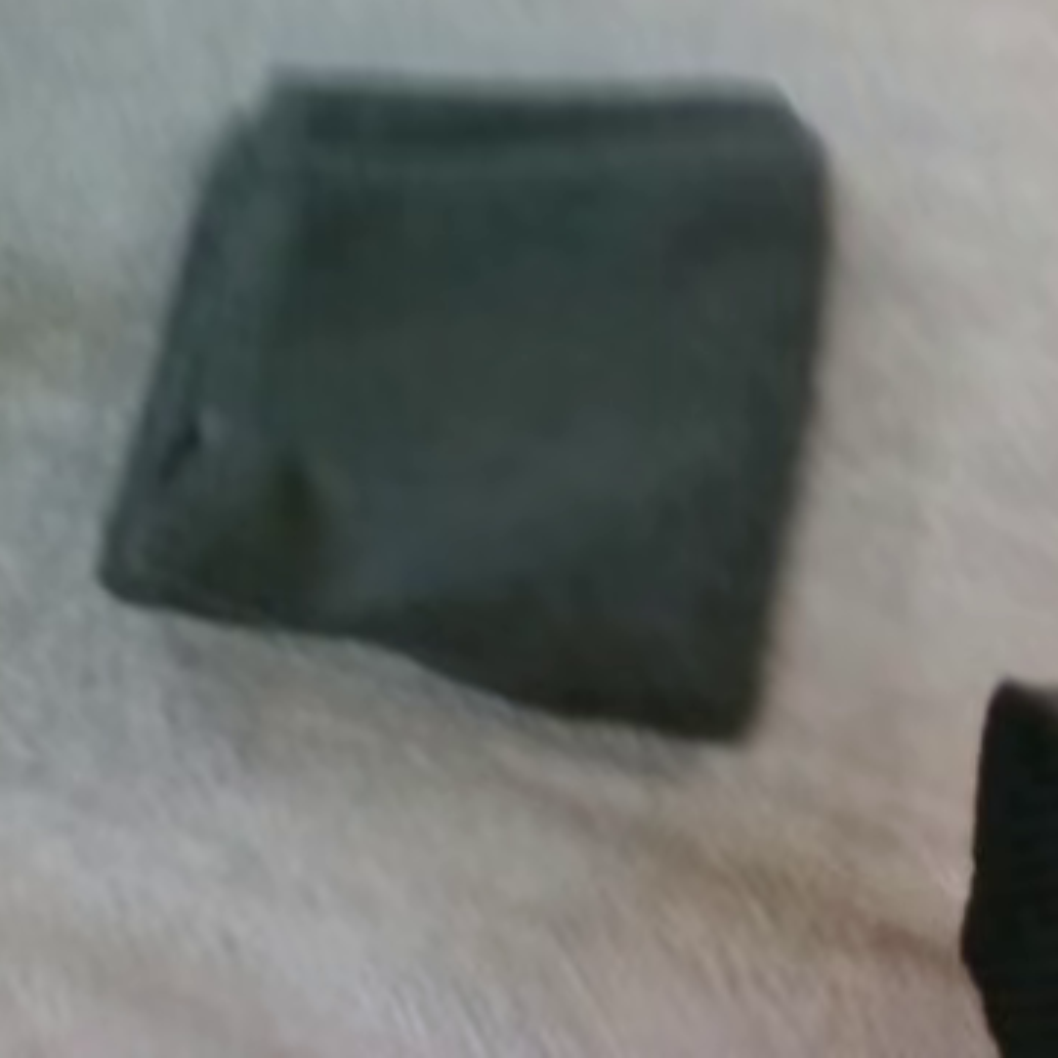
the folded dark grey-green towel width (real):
0.154 m
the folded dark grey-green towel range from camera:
0.421 m
